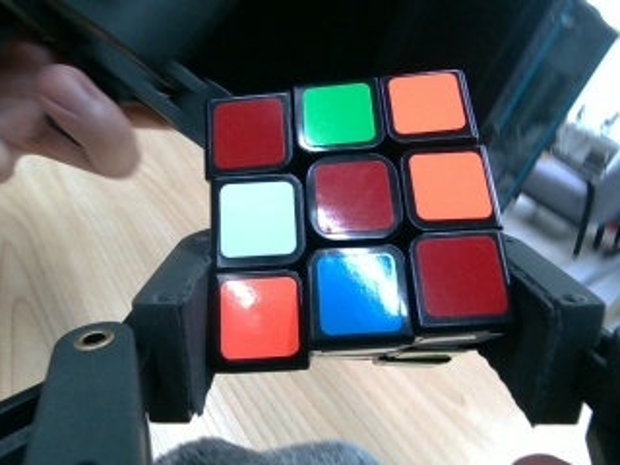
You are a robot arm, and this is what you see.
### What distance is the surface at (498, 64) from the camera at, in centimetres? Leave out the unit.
118.6

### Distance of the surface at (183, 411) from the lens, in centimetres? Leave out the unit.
7.3

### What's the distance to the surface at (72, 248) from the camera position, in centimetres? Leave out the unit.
26.8

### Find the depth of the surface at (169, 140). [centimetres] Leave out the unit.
46.6

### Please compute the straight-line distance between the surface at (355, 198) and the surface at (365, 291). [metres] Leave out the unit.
0.019

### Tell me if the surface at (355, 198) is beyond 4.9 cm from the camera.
Yes

